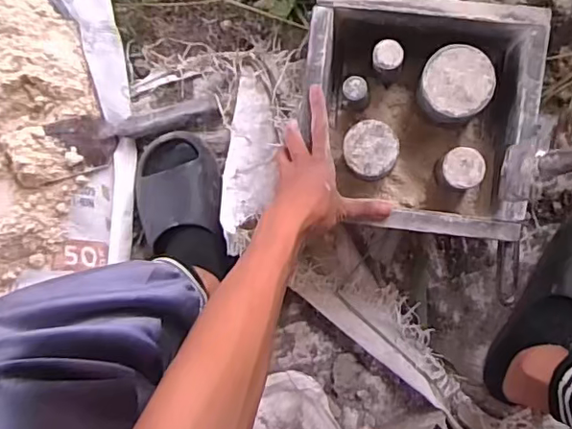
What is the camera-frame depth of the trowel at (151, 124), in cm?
69.3
